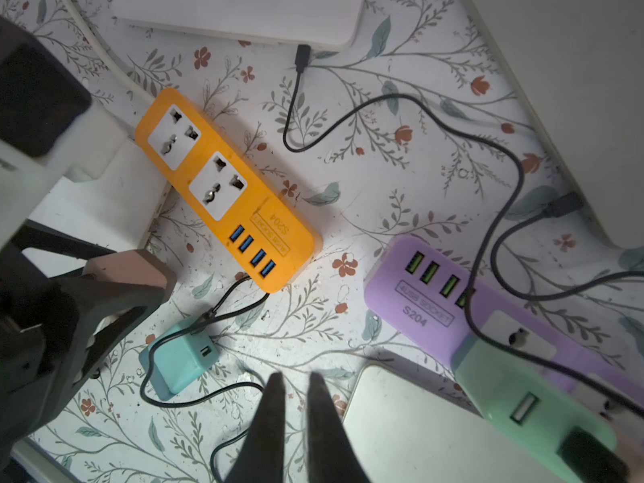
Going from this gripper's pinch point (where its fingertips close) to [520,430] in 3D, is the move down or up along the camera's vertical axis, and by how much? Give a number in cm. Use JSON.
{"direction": "down", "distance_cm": 1.9}

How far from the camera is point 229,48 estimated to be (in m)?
0.211

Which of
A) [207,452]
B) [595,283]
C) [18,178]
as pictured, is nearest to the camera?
[18,178]

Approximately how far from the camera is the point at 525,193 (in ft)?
0.602

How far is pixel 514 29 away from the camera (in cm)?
17.3

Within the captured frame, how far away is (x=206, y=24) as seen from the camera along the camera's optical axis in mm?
203

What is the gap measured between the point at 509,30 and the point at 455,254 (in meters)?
0.130

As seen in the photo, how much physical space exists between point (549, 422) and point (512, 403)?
0.013 meters

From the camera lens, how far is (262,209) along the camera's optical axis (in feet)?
0.579

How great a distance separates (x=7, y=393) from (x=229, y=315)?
130 millimetres

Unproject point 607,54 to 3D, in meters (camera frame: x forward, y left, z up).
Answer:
(0.167, -0.159, 0.098)

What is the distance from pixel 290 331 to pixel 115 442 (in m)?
0.197

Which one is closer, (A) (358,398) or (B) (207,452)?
(A) (358,398)

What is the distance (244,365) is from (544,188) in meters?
0.237

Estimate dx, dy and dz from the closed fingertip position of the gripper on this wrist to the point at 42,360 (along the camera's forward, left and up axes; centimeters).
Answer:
(0.0, 10.0, 0.6)

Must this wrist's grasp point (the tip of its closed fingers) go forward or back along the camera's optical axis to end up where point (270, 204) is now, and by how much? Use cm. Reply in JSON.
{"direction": "forward", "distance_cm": 8.0}

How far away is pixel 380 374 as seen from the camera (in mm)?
185

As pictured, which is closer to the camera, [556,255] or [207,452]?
[556,255]

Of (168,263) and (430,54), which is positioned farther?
(168,263)

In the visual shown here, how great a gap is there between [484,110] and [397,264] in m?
0.112

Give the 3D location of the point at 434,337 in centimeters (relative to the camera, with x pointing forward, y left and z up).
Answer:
(16.2, -6.3, -5.1)

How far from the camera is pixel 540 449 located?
0.369 ft

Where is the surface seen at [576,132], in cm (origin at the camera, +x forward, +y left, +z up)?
(16.9, -14.4, 5.8)

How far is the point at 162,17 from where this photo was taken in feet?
0.682

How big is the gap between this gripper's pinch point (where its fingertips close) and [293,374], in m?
0.121

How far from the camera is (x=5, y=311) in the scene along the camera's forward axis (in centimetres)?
8.7

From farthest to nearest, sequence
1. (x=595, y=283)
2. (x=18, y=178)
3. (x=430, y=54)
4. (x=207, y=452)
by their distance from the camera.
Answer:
(x=207, y=452) > (x=430, y=54) > (x=595, y=283) > (x=18, y=178)
